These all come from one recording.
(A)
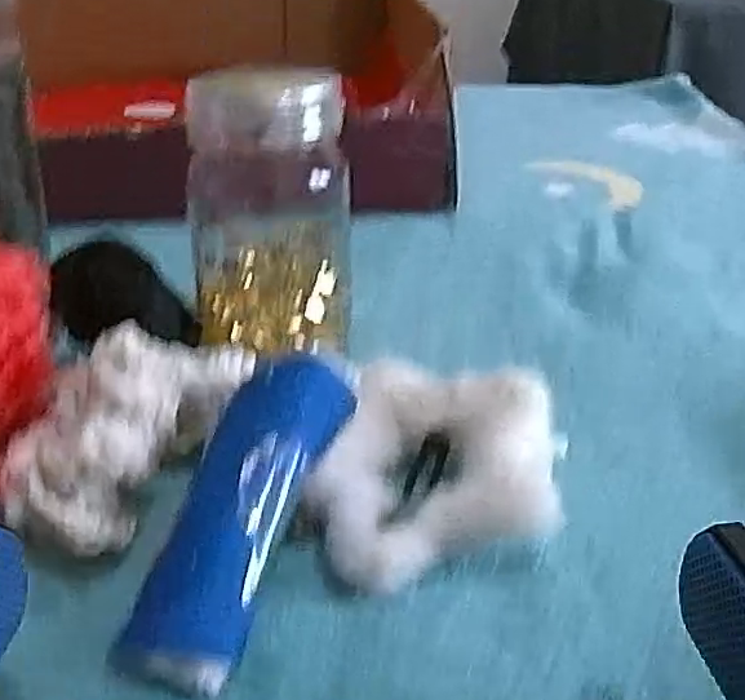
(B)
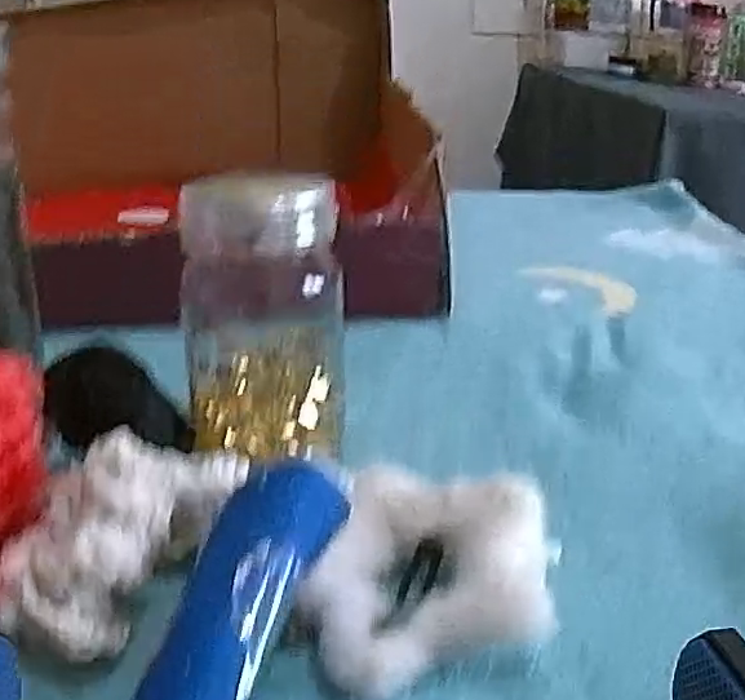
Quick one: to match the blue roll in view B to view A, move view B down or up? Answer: up
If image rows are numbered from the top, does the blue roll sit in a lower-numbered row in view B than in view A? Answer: no
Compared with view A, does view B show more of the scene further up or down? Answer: up
